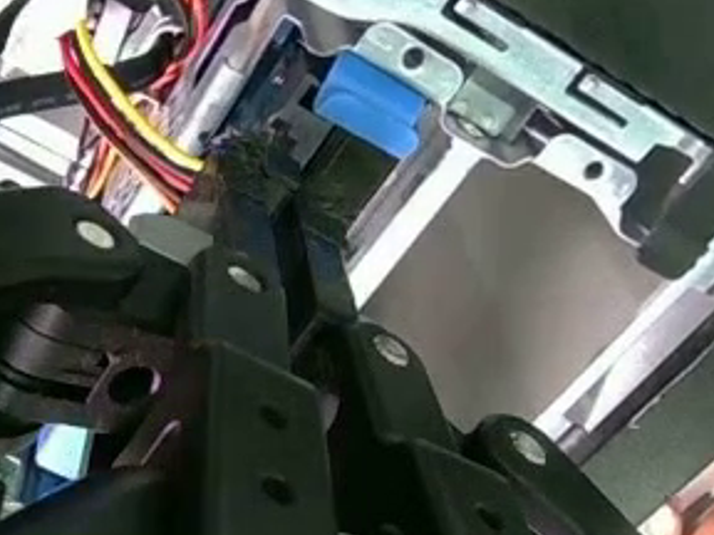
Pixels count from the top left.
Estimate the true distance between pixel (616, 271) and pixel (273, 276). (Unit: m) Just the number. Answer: 0.111
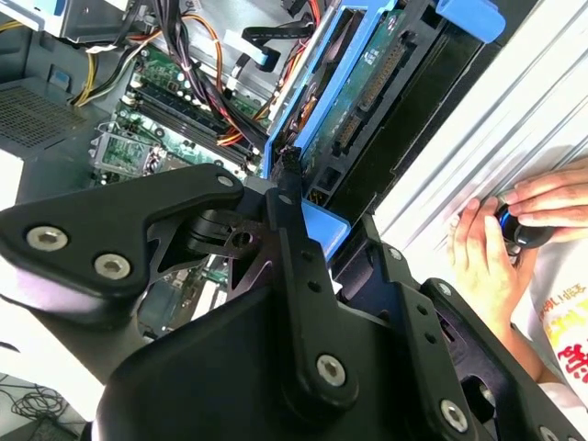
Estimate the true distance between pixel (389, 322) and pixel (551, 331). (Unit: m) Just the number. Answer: 0.627
